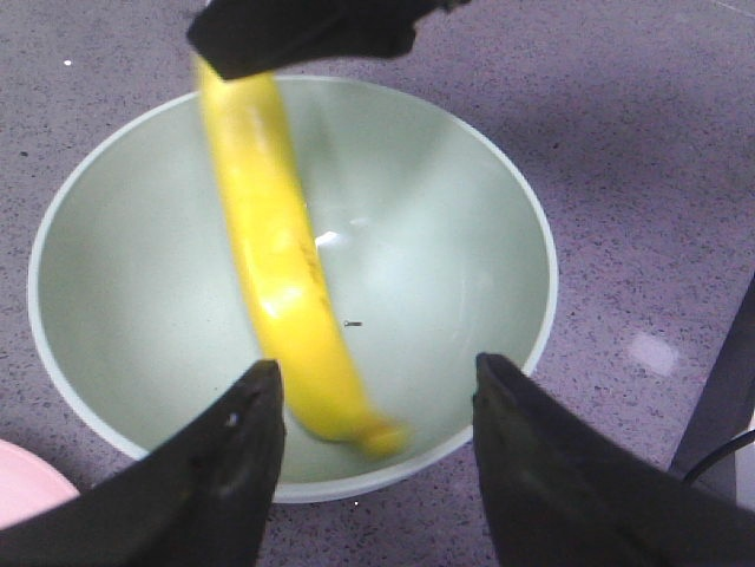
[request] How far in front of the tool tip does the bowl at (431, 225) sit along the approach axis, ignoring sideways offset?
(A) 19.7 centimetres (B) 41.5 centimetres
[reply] A
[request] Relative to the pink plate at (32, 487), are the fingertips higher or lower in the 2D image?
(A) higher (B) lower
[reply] A
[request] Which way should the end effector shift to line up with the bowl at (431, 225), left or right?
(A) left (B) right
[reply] B
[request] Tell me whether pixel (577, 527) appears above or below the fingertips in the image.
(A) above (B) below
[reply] B
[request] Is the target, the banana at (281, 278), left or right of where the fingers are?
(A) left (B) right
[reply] A
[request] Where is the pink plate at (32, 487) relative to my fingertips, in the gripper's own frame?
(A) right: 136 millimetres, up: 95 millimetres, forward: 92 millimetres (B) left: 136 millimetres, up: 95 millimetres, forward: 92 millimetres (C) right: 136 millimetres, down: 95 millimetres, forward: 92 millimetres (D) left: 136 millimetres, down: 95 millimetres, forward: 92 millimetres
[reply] D
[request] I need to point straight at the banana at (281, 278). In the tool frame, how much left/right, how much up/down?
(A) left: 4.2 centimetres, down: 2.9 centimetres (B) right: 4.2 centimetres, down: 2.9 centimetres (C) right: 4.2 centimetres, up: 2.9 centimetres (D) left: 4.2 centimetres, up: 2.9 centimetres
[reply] A
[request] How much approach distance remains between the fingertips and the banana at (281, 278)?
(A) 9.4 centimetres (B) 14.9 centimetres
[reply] B
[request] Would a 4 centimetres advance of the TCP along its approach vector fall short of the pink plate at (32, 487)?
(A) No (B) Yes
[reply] B
